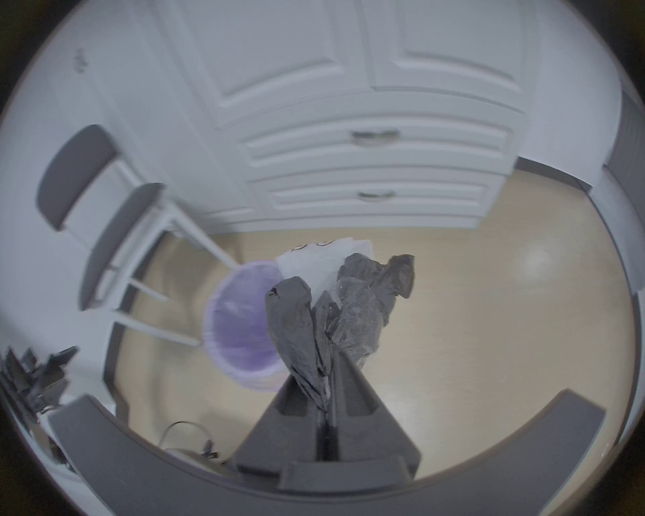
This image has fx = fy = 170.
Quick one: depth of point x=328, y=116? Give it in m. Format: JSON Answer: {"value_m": 0.319}
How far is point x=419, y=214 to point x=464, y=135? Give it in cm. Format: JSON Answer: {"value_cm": 29.2}
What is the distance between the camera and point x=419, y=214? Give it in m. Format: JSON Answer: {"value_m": 0.538}
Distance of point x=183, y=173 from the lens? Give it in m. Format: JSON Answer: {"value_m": 0.490}
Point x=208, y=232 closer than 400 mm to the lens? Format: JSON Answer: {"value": false}
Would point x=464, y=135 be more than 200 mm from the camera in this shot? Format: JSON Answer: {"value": true}
